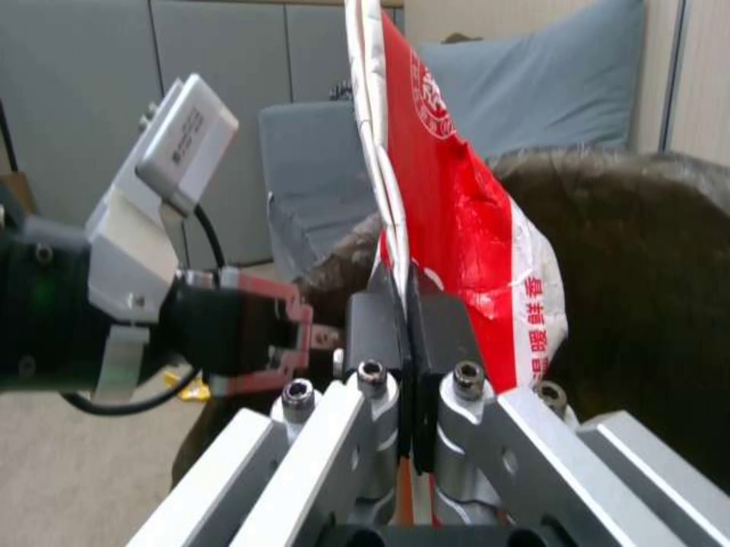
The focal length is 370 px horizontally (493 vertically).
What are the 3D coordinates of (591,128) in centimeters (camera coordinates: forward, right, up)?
(83.2, 51.9, 24.6)

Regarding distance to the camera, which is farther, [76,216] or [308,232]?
[76,216]

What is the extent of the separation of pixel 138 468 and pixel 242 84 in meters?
1.253

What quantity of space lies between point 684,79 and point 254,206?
1496mm

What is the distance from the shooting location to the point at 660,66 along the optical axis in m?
0.793

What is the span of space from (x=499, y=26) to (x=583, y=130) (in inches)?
19.33

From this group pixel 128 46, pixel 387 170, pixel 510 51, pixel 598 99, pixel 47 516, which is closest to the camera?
pixel 387 170

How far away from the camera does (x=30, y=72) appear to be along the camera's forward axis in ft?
4.493

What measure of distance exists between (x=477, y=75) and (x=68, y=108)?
1.510m

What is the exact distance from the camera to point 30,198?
1.379 meters

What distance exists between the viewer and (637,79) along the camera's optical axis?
82.7 centimetres

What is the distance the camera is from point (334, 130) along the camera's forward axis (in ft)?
5.236

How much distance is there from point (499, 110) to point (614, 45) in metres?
0.261

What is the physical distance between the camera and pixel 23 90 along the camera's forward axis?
1374 millimetres

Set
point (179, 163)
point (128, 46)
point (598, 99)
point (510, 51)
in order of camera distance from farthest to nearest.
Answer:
point (128, 46) → point (510, 51) → point (598, 99) → point (179, 163)

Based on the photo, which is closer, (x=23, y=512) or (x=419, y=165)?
(x=419, y=165)

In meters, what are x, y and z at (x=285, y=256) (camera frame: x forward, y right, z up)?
(1.114, -0.234, 0.038)

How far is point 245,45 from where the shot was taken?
61.40 inches

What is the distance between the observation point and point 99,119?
1.458 m

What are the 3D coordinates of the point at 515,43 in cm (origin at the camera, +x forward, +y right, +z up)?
(97.6, 40.3, 45.8)

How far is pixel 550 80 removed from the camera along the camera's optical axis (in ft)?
2.931

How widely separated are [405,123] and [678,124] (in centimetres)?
93.3

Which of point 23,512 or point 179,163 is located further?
point 23,512
